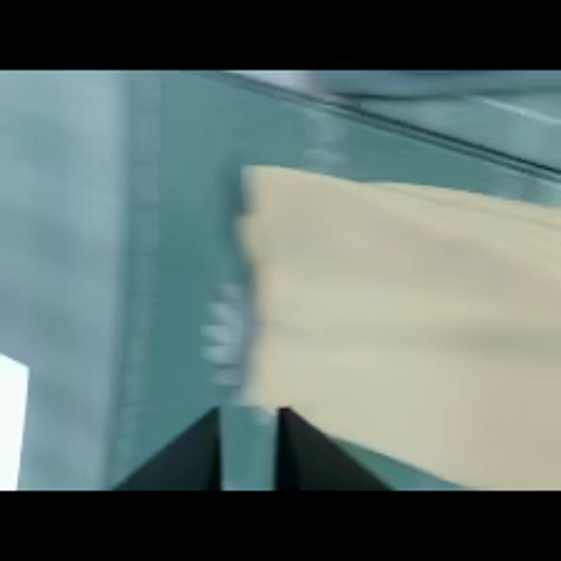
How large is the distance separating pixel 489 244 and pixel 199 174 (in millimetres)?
214

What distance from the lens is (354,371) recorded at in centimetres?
42.1

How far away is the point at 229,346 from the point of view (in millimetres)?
457

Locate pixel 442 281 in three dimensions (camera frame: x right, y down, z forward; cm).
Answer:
(13.4, -2.0, 38.7)

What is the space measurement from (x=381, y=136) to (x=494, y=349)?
0.161 meters

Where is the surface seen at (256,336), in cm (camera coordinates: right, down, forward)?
(1.0, 2.0, 44.6)

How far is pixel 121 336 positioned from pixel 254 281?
13.5cm

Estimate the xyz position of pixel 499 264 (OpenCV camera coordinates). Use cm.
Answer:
(16.6, -3.1, 37.2)

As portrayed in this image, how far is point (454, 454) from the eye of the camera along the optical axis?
1.320 feet

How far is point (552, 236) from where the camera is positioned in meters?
0.359

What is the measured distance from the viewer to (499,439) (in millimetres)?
389

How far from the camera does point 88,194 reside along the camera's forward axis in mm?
473

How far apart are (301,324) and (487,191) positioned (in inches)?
6.06

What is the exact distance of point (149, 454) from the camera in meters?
0.514

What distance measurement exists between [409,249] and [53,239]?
0.975 ft

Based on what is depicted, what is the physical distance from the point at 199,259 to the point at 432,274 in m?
0.175

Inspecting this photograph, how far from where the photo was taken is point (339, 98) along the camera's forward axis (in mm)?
392

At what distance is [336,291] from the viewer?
41.4cm
